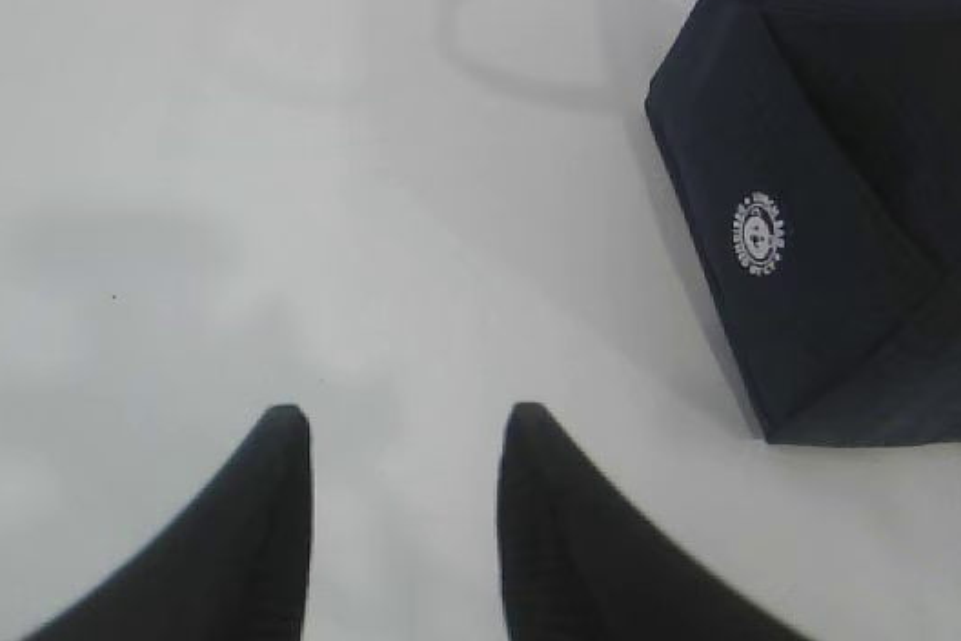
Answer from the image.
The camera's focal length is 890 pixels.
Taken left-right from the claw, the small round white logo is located 0.112 metres right.
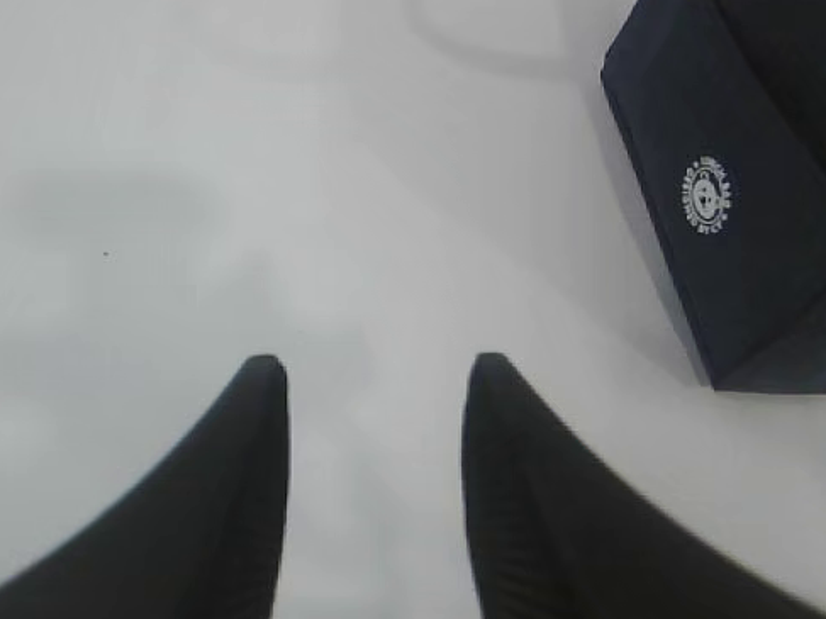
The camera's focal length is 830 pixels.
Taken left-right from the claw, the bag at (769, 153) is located 0.115 metres right.
